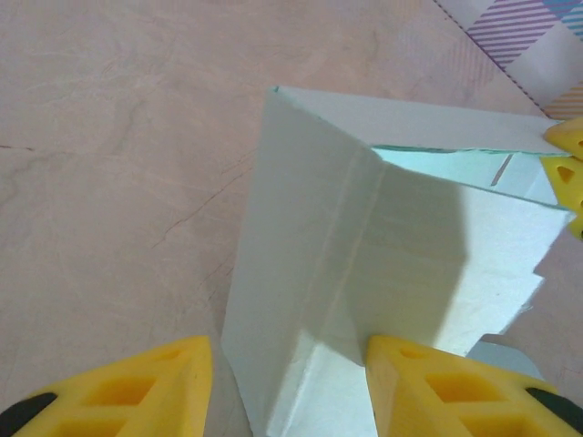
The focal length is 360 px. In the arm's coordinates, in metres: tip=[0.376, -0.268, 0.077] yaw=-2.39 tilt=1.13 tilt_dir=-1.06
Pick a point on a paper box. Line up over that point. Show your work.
Paper box: pixel (404, 218)
Spot straight below the gripper: (289, 354)
Offset right in the image ≈ 0.004 m
Offset up in the image ≈ 0.017 m
Image right, in the arm's axes = (cos(yaw), sin(yaw)) = (cos(-2.39), sin(-2.39)) = (-0.731, -0.683)
Image up, in the arm's axes = (-sin(yaw), cos(yaw)) = (0.683, -0.731)
Move = offset right × image right + offset up × image up = 0.004 × (-0.731, -0.683) + 0.017 × (0.683, -0.731) = (0.009, -0.015) m
Goal = tip + move = (0.376, -0.268) + (0.009, -0.015) = (0.385, -0.283) m
Distance to move = √(0.009² + (-0.015)²) = 0.017 m
Already lined up (within 0.02 m)? 0.017 < 0.02, so yes
